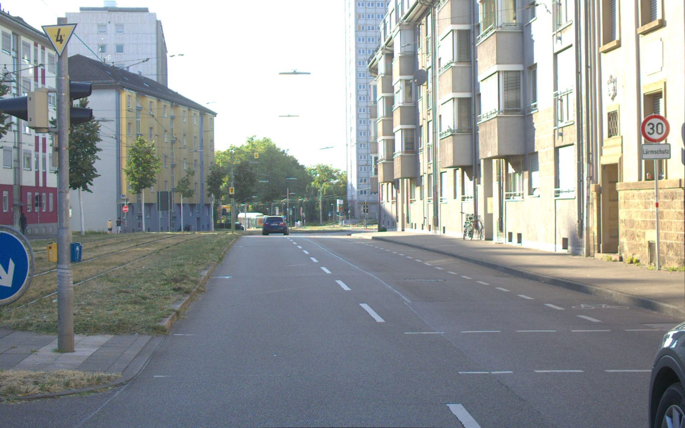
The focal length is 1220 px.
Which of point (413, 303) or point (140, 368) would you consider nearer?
point (140, 368)

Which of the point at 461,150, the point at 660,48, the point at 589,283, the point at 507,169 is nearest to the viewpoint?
the point at 589,283

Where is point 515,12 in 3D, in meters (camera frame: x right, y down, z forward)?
(5.68, -6.34, 39.59)

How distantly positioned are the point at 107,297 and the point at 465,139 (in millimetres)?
30972

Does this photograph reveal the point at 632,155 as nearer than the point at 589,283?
No

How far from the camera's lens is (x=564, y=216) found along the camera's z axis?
117 ft

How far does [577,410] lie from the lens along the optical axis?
957 centimetres

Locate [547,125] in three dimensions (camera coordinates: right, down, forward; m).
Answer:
(6.38, -2.58, 37.73)

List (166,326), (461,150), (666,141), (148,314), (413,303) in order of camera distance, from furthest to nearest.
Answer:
1. (461,150)
2. (666,141)
3. (413,303)
4. (148,314)
5. (166,326)

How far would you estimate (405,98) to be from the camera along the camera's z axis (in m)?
78.5

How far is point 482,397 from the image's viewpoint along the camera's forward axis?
10.0 metres

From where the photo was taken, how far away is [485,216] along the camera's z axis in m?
48.4

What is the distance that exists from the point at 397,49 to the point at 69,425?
2784 inches

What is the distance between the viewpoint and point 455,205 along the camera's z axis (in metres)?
57.3

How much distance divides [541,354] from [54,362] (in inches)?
201

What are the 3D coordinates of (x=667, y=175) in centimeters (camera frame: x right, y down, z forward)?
(733, -76, 2737)

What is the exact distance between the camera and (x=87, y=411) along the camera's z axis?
944 cm

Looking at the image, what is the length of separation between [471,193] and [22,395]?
43709 mm

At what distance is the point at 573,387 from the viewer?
10584mm

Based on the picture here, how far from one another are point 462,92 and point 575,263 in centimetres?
2050

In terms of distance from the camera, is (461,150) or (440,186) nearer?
(461,150)

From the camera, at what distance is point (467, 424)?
8817 millimetres

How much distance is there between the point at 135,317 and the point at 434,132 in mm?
49534
